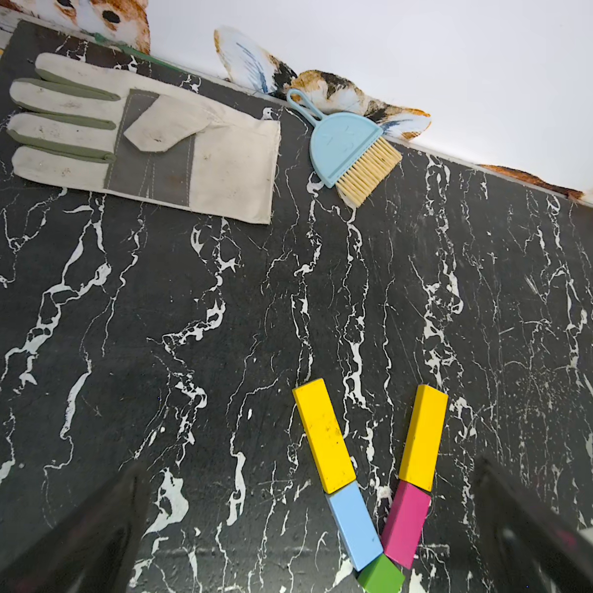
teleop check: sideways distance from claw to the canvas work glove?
Best guess: 0.195 metres to the left.

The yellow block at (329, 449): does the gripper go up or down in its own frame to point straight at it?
It's down.

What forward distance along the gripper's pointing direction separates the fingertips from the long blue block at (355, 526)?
Roughly 0.108 metres.

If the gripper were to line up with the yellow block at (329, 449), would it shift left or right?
From what I can see, right.

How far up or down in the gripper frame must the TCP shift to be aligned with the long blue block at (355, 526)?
It's 0.214 metres down in the gripper's frame.

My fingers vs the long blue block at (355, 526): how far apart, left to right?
Around 0.036 metres to the right.

